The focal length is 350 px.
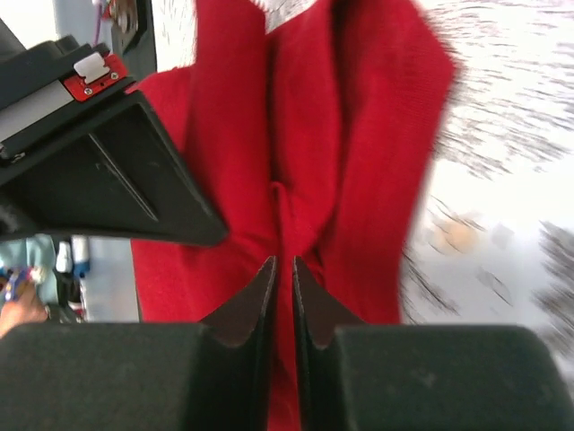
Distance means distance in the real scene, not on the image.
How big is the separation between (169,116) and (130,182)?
0.08m

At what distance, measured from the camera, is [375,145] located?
0.473 feet

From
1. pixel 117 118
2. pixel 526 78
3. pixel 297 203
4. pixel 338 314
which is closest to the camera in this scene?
pixel 338 314

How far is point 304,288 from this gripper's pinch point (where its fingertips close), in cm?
4.6

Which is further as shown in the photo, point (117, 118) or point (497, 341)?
point (117, 118)

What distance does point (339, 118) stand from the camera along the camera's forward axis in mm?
154

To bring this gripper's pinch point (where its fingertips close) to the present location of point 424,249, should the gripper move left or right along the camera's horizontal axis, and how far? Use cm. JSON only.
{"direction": "right", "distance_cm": 5.6}

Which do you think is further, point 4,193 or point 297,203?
point 297,203

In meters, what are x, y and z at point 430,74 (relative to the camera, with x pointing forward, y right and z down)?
(0.128, 0.052, -0.053)

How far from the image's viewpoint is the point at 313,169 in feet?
0.54

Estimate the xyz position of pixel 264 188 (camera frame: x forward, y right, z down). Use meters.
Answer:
(0.175, -0.011, -0.016)

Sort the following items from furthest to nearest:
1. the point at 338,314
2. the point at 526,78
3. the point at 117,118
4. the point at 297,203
the point at 297,203
the point at 117,118
the point at 526,78
the point at 338,314

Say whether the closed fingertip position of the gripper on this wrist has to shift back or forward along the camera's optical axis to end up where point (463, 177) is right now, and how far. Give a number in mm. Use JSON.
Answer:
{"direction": "back", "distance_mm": 24}

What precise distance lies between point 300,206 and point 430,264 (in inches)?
2.52

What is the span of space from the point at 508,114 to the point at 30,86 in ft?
0.50

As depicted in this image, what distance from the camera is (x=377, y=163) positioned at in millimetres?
145

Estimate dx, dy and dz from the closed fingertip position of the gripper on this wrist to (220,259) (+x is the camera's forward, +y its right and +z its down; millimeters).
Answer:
(33, -33, 2)

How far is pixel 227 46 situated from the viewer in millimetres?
167

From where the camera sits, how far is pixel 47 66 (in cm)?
10.9

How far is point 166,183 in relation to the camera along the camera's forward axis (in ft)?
0.50

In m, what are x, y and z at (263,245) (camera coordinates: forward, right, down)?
(0.175, -0.012, 0.013)

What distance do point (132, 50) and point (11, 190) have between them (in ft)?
1.07

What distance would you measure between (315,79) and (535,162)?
93 millimetres

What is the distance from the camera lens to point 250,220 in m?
0.17

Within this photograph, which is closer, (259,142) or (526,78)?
(526,78)

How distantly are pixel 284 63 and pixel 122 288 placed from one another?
1.427 ft

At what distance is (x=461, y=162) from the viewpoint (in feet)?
0.41
